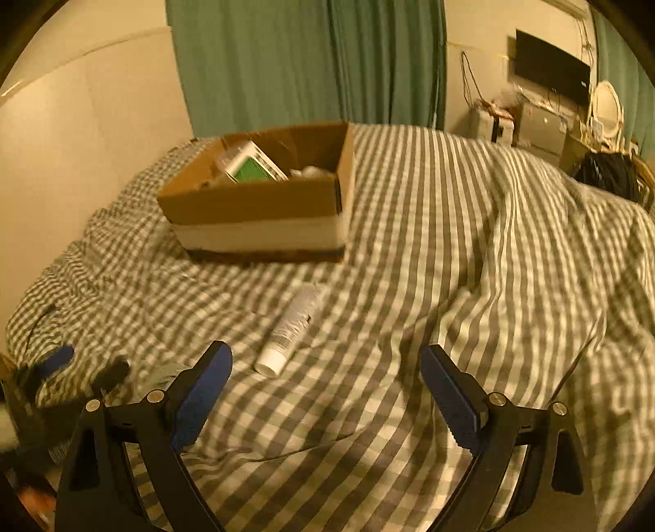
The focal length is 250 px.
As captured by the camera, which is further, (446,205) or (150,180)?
(150,180)

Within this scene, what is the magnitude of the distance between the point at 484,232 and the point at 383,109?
2.121 metres

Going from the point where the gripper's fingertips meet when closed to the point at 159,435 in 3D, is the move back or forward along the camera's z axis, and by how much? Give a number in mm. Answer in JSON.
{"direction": "back", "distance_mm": 81}

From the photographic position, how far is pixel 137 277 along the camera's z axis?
284 mm

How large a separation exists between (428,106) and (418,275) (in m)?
2.137

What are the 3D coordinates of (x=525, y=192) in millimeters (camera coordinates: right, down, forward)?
(321, -134, 300)

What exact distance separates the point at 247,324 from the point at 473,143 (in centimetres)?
55.5

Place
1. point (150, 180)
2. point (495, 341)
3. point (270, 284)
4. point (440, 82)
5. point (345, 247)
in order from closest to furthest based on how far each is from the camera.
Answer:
point (495, 341) < point (270, 284) < point (345, 247) < point (150, 180) < point (440, 82)

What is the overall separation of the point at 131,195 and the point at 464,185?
0.732 meters

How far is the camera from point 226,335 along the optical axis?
0.709ft

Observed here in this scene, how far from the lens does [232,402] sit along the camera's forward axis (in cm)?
15.7

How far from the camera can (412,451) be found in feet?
0.401

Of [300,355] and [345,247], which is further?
[345,247]

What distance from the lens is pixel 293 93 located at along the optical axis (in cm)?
124.6

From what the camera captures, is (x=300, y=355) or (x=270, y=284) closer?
(x=300, y=355)

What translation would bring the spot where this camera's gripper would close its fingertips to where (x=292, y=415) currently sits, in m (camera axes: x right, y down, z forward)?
(-0.025, 0.058, 0.021)

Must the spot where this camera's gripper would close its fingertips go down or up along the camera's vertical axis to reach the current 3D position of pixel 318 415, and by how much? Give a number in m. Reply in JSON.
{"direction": "down", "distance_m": 0.059}

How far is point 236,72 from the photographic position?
808 millimetres

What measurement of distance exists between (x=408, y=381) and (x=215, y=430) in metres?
0.150

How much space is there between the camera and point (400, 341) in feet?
0.671

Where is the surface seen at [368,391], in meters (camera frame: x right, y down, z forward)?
(0.030, 0.084, 0.167)

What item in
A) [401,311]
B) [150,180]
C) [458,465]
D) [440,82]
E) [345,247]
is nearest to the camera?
[458,465]

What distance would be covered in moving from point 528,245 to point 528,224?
48 mm

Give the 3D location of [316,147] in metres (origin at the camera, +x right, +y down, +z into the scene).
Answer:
(-0.016, -0.194, 0.352)

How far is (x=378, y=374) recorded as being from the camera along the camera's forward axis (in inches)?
7.02

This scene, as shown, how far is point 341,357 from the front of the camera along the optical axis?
7.62 inches

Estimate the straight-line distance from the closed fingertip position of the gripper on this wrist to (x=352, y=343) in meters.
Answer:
0.084
